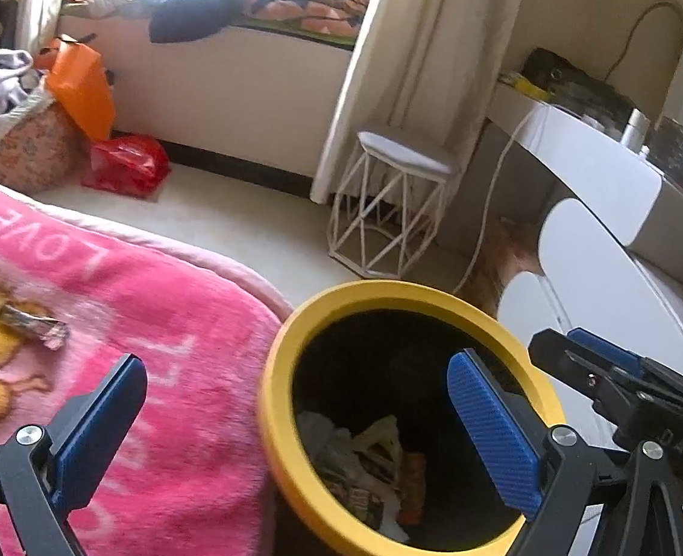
Give the depth of the spot at pixel (26, 313) relative to the camera.
Roughly 22.1 centimeters from the viewpoint.
Using depth, how far is the clothes-filled basket seen at (15, 145) from the silver wrapper seen at (33, 323)?
roughly 119.5 centimeters
quick check: the red bag seen at (126, 163) or the silver wrapper seen at (33, 323) closer to cam?
The nearer one is the silver wrapper.
So is the clothes-filled basket seen at (15, 145) further from the camera than 40 centimeters, would you say? (Y/N)
Y.
Depth reading at the orange bag seen at (81, 88)?
97.9 centimeters or so.
Is the spot at pixel (103, 273) nearer to the camera than the spot at pixel (434, 115), or the other way round?
Should be the spot at pixel (103, 273).
Find the distance between the spot at pixel (550, 266) and the camera.
Approximately 70.0 centimeters.
